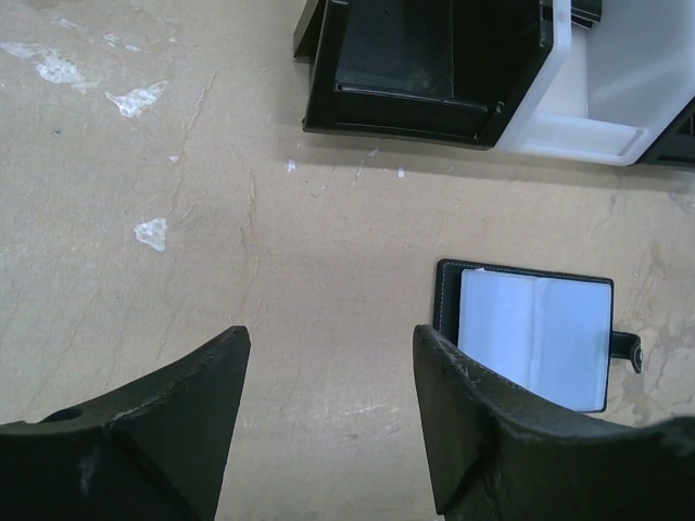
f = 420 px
Q: Identify the one closer to the camera: the surface at (x=627, y=232) or the surface at (x=531, y=56).
A. the surface at (x=531, y=56) B. the surface at (x=627, y=232)
A: A
Q: At what distance from the camera does the surface at (x=508, y=157) appear?
A. 83 mm B. 44 mm C. 300 mm D. 158 mm
A: C
Q: Is the surface at (x=161, y=141) less than 130 mm out from the lens?
A. No B. Yes
A: A
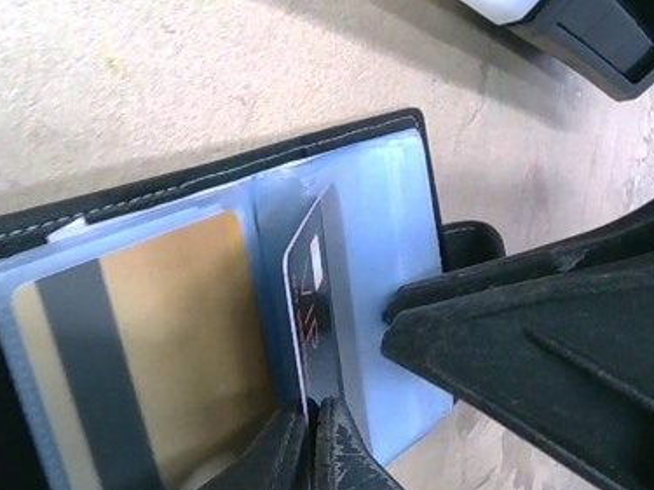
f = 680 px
Q: Identify the one closer to the camera: the surface at (x=407, y=349) or the surface at (x=18, y=299).
A. the surface at (x=18, y=299) B. the surface at (x=407, y=349)
A: A
Q: At what distance from the camera does the surface at (x=56, y=417) appear?
A. 192 mm B. 119 mm
A: B
Q: Is the surface at (x=330, y=248) less than 300 mm out from the lens?
A. No B. Yes
A: B
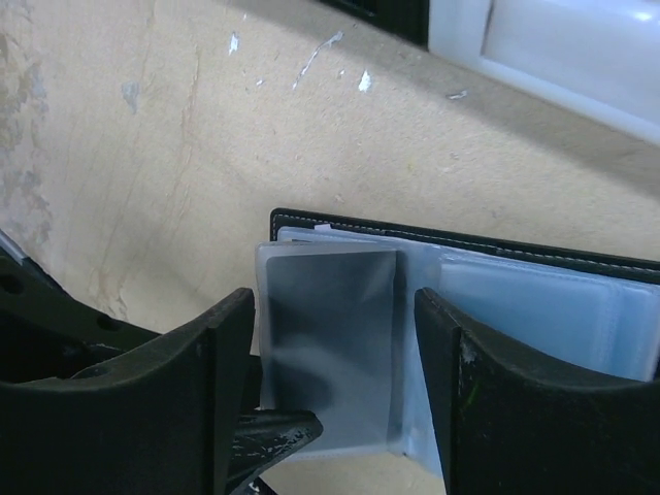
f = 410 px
Q: At what distance from the camera does the surface at (x=605, y=399) appear?
A. 44 mm B. 198 mm C. 94 mm
A: A
Q: Is the surface at (x=319, y=191) less than 370 mm out from the lens?
A. Yes B. No
A: A
